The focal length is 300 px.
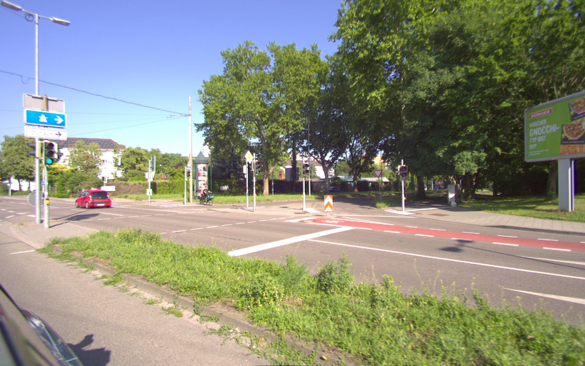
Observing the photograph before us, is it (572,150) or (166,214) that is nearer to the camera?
(572,150)

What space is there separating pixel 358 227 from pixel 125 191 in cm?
4454

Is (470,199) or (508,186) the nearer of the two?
(470,199)

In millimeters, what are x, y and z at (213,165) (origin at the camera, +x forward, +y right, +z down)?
(55136, -13532, -2879)

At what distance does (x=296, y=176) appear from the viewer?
64545mm

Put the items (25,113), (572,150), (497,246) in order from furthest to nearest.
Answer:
(572,150) → (25,113) → (497,246)

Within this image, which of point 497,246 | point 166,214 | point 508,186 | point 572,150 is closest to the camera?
point 497,246

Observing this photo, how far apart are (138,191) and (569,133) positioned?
160ft

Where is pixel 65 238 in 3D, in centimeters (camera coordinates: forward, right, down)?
(909, -667, 162)

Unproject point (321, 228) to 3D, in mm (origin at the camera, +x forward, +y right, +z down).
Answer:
(11099, 1225, 1659)

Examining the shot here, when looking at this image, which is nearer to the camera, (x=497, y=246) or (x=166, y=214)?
(x=497, y=246)

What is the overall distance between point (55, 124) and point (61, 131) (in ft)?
0.96

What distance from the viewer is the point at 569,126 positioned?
14.1m

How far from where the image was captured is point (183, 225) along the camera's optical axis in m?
12.6

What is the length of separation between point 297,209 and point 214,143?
20.5 m

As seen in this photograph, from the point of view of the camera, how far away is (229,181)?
58394mm

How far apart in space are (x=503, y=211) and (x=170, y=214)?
18649mm

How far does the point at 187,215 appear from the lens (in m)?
17.6

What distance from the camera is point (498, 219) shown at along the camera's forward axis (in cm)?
1431

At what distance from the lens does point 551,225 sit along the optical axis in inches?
461

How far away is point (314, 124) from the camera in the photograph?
1760 inches

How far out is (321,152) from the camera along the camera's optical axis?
159 feet

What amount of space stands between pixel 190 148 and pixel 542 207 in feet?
94.0
